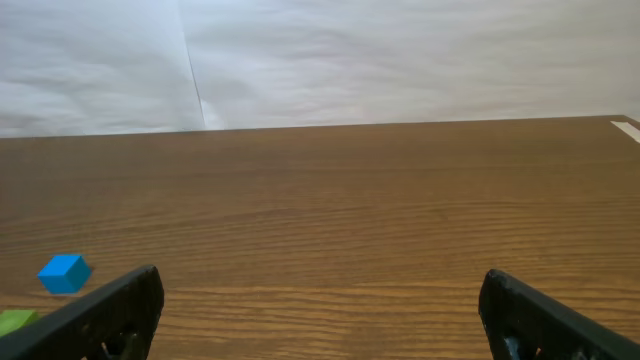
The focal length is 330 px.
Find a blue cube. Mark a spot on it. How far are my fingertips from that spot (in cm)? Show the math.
Where the fingertips would meet: at (319, 284), depth ≈ 9.9 cm
Blue cube: at (65, 272), depth ≈ 30.7 cm
Forward = object depth − fingertip depth = 30.7 − 9.9 = 20.8 cm
Right of the fingertips ≈ -24.0 cm
Down from the fingertips ≈ 5.4 cm
Straight-line distance = √(forward² + right² + down²) = √(20.8² + (-24.0)² + 5.4²) = 32.2 cm
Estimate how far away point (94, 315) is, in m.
0.071
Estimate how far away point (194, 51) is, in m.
0.564
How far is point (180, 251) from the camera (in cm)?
36.2
